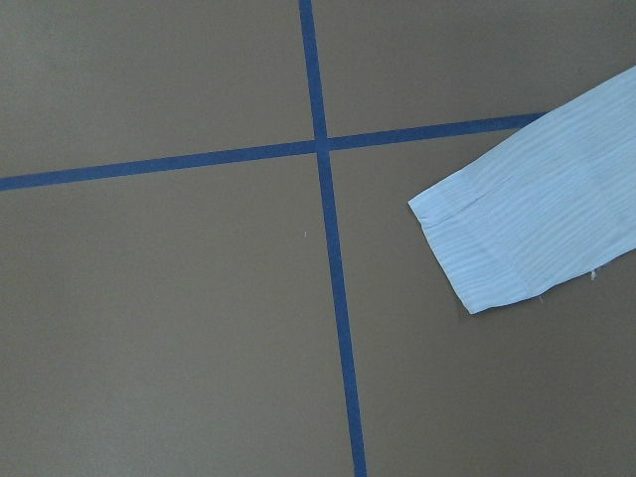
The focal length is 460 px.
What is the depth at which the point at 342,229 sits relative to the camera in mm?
357

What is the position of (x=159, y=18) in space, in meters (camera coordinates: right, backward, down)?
(-0.122, -0.353, -0.171)

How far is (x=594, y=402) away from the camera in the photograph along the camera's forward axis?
358 mm

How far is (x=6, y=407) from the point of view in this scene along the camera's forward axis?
0.362m

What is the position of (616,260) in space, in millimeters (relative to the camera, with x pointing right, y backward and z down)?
(230, -355, 15)

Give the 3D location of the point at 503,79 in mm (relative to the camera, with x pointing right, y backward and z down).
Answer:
(141, -353, -123)

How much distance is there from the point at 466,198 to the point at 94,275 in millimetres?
293

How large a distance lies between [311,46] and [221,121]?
0.090 m

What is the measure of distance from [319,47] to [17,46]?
23.4 cm

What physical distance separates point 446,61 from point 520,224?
13.6cm

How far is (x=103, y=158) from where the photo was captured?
0.357m

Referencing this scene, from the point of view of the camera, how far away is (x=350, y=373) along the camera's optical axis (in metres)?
0.360

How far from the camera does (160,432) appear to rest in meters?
0.362

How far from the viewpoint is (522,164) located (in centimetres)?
35.3

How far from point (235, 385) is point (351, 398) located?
0.299 feet

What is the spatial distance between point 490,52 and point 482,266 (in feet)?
0.538

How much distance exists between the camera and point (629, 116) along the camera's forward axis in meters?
0.351

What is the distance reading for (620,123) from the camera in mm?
351
